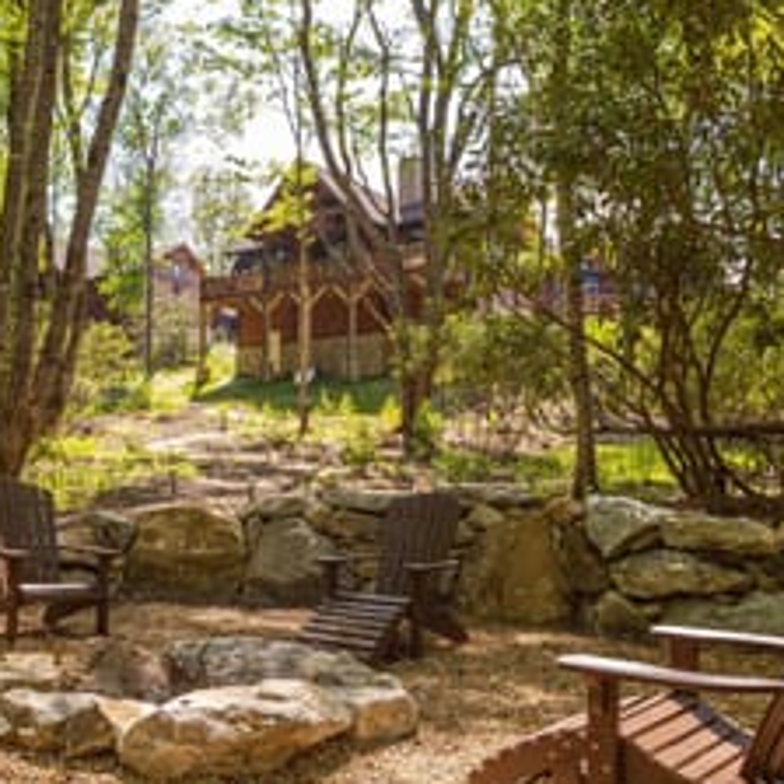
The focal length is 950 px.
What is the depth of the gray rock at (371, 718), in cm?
376.8
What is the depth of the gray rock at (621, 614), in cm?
560.9
